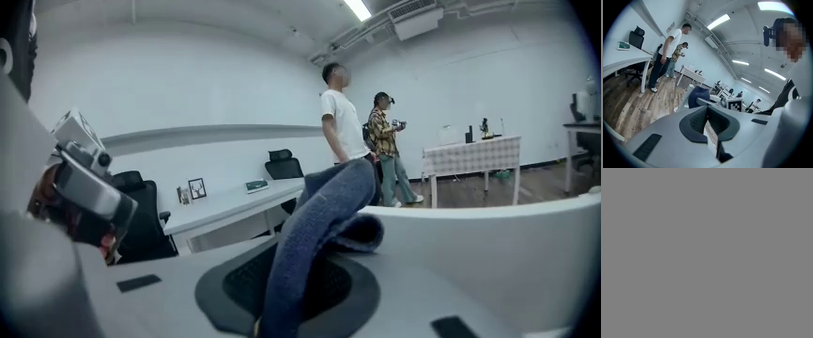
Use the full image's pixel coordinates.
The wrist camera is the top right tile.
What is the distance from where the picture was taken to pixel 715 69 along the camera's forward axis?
420.2cm

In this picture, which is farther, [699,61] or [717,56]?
[717,56]

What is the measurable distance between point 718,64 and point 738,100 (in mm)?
4408

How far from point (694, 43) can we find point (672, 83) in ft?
8.927

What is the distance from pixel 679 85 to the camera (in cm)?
173.9

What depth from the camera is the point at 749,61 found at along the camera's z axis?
2.886 meters

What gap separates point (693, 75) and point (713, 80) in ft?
9.870

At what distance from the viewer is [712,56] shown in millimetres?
3547

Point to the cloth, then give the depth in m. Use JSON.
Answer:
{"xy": [699, 96], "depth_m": 0.206}

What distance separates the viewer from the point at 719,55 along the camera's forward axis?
11.291 feet

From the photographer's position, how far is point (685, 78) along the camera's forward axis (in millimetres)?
2912

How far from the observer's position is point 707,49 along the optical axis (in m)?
3.150

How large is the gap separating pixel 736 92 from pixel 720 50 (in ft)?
15.121

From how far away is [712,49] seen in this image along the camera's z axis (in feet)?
10.763

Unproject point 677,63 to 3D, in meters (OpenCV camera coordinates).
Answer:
(-1.826, -1.126, 2.687)

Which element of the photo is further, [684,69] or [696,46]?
[696,46]

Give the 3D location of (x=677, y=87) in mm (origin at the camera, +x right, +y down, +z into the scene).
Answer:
(-1056, 179, 1587)

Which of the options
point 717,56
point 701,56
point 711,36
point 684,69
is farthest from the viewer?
point 717,56
